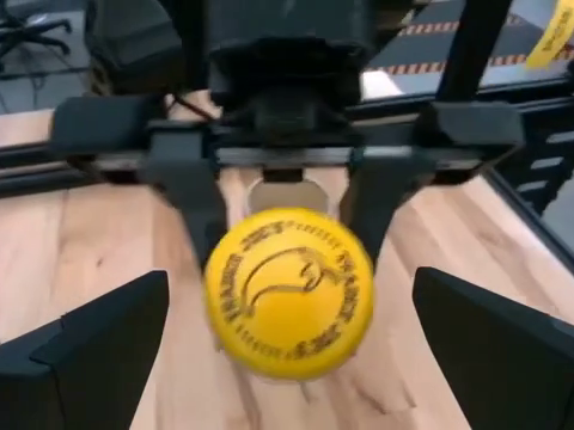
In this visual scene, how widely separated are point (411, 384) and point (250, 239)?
0.755ft

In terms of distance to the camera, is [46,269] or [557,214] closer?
[46,269]

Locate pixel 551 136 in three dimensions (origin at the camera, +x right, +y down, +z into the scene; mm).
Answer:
(375, -111, 573)

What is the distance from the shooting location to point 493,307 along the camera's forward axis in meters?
0.080

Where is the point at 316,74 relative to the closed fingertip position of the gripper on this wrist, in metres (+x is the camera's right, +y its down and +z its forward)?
(0.008, -0.071, 0.031)

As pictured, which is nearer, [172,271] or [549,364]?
[549,364]

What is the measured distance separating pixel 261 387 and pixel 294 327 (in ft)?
0.650

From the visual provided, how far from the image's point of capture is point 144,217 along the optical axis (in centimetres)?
38.9

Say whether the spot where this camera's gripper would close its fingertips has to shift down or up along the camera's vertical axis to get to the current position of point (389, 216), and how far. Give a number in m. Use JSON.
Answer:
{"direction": "up", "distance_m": 0.020}

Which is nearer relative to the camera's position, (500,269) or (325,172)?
(500,269)

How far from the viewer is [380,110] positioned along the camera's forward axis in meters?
0.513

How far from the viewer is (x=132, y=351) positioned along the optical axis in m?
0.079

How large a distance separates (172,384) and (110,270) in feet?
0.413

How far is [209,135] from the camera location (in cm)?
15.8

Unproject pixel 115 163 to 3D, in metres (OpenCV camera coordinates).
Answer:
(-0.073, -0.022, 0.160)

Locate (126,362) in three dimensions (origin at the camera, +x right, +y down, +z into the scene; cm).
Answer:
(-3.3, 3.0, 7.7)

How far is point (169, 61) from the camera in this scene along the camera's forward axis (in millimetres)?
354

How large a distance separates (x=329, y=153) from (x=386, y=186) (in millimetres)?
30

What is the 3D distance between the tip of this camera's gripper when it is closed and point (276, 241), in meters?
0.014

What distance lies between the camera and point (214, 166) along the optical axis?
0.160 m

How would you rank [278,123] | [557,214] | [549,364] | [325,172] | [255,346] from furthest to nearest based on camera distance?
[557,214] > [325,172] > [278,123] > [255,346] > [549,364]

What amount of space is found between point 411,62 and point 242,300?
2.431 meters

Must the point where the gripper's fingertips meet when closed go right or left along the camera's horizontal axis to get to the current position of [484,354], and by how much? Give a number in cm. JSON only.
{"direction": "right", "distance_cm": 3.7}

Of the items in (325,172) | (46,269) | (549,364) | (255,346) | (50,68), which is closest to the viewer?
(549,364)

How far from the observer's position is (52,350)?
2.28 inches

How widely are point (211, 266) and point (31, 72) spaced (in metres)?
2.688

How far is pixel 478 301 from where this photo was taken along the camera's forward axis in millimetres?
84
